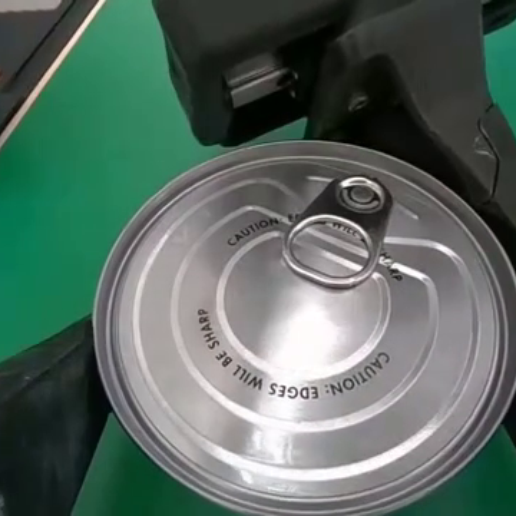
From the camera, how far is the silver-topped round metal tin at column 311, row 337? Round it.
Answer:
9 cm
